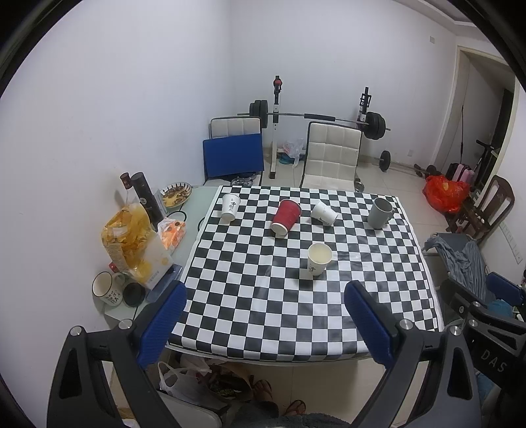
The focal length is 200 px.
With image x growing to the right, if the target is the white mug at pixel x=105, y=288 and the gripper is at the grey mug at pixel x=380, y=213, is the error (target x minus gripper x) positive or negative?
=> negative
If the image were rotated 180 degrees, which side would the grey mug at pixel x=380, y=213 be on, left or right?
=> left
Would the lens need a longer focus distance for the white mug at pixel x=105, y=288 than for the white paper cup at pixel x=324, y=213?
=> no
